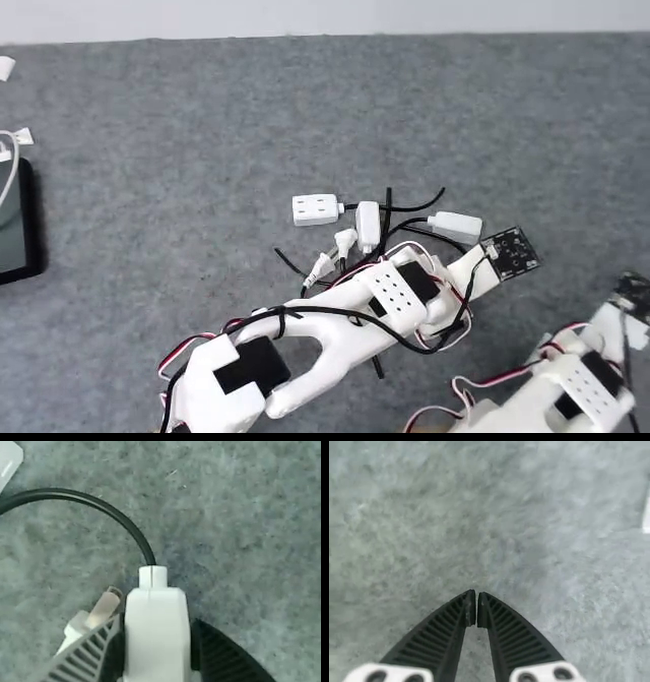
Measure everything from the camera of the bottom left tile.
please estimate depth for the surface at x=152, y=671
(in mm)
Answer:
114 mm
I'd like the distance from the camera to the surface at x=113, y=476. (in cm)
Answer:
14.0 cm
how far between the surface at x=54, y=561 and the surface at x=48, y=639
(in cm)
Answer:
3.2 cm
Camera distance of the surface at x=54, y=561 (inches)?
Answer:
5.6 in
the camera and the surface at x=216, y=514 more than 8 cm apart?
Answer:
yes
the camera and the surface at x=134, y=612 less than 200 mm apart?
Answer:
yes
